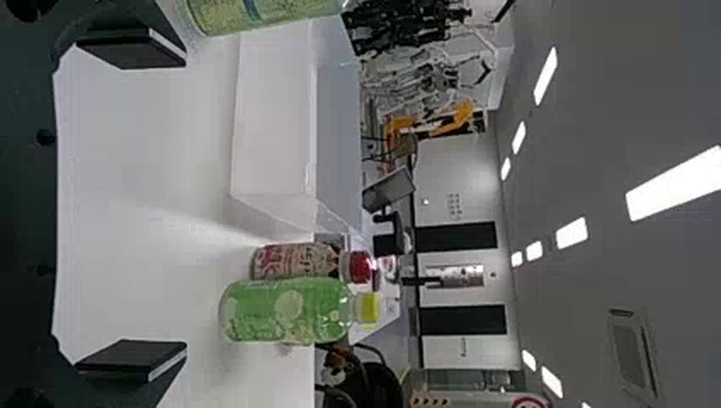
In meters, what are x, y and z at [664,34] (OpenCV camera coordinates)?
(2.288, -1.289, 2.817)

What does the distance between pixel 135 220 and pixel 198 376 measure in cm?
15.4

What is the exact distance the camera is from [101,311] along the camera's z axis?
0.806 feet

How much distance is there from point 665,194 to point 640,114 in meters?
0.76

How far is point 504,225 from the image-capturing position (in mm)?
7046

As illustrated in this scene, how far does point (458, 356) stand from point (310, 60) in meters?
8.01

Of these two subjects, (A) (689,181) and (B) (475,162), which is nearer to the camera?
(A) (689,181)

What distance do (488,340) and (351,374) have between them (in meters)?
6.56

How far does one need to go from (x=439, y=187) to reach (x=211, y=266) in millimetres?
7073

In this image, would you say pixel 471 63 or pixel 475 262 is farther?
pixel 475 262

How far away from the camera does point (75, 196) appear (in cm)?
23.4

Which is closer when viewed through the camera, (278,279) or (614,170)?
(278,279)

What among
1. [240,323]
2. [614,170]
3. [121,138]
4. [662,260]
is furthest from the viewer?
[614,170]

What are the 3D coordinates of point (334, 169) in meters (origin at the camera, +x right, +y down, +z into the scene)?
(-0.057, -0.059, 0.657)

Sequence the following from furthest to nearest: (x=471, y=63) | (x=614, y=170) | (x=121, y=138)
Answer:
1. (x=471, y=63)
2. (x=614, y=170)
3. (x=121, y=138)

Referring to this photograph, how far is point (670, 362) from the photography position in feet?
9.61

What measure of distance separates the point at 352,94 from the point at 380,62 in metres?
4.03

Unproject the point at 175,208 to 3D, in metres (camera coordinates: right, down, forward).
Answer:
(-0.166, 0.005, 0.321)

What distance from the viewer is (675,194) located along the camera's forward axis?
270.6 centimetres

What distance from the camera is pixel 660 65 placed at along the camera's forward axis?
2.85m

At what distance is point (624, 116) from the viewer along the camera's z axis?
3356mm

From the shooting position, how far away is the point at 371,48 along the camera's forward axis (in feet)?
11.02

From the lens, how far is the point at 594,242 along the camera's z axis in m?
4.11
